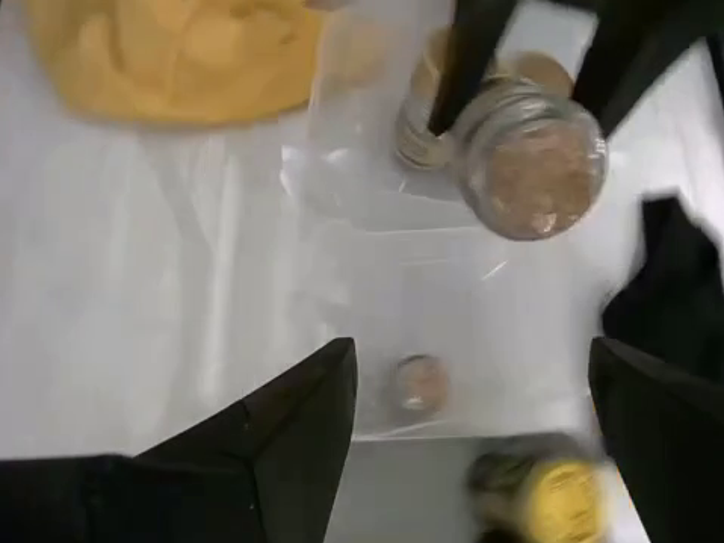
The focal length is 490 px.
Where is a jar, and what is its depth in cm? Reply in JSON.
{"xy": [529, 167], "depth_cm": 12.1}
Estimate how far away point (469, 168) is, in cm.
12.5
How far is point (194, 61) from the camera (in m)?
0.369
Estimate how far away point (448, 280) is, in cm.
41.6
